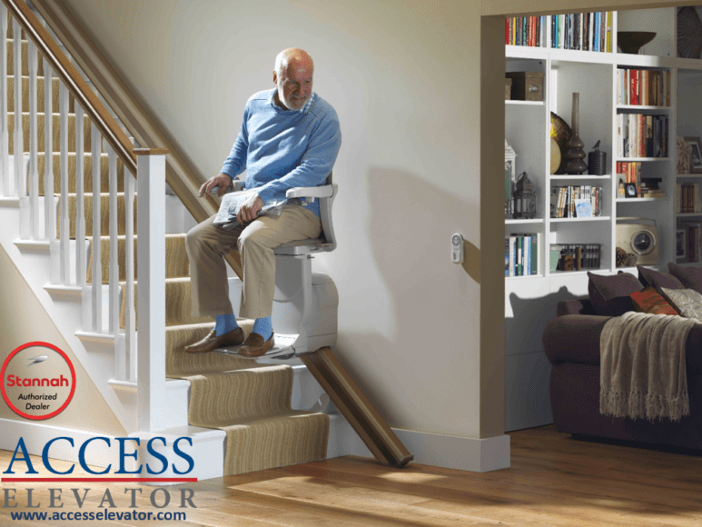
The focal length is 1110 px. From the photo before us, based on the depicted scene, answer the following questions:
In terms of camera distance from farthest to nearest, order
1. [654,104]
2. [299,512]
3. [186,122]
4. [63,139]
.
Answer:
[654,104]
[186,122]
[63,139]
[299,512]

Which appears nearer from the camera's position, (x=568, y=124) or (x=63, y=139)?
(x=63, y=139)

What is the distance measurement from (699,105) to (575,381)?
288cm

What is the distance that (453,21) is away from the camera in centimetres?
487

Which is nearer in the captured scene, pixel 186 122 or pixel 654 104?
pixel 186 122

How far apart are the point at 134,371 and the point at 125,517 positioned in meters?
0.87

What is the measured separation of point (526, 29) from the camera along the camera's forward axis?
6043mm

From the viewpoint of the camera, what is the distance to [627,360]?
5402mm

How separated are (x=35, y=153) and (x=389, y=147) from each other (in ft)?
5.44

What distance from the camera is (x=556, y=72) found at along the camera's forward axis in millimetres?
6684

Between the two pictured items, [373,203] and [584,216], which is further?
[584,216]

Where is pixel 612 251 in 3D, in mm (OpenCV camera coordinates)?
(1562, -73, 6625)

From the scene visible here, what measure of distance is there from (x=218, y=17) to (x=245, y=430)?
2.22 m

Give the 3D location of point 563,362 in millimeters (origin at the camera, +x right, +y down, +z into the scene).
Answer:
(1094, 512, 5715)

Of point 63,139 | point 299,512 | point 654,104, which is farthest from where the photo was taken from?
point 654,104

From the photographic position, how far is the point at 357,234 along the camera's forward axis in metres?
5.27

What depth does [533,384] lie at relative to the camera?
6062 millimetres

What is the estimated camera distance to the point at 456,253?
491 cm

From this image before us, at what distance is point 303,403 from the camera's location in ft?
17.5

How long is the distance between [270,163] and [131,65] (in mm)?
1747

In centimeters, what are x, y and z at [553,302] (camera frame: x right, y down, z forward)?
(113, 22, 621)

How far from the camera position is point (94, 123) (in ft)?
16.1

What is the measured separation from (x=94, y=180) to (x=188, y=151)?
1.12 metres
